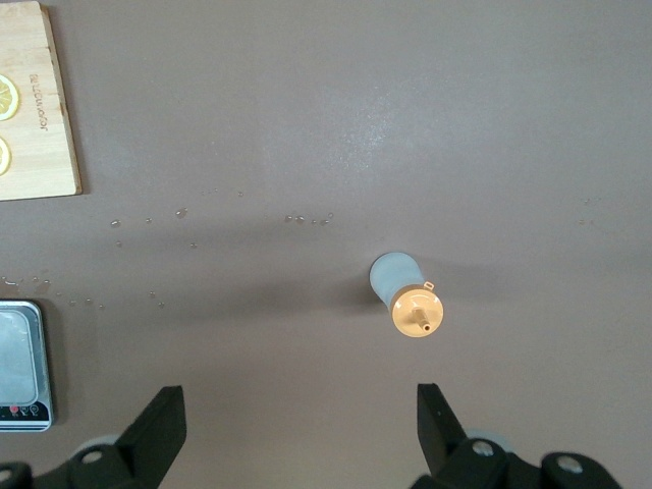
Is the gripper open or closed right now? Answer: The gripper is open.
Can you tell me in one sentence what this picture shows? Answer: A grey surface dotted with water droplets is seen from above, with a small blue container with a yellow-orange top, part of a wooden board with lemon slices on it, part of a device that looks like a kitchen scale, and two black gripper fingers at the bottom edge.
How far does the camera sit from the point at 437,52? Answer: 51.0 cm
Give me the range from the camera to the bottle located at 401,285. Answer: 43.5 cm
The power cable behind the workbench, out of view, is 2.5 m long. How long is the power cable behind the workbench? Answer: The power cable is 2.5 m long.
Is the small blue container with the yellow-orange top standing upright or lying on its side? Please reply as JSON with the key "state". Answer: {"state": "upright"}
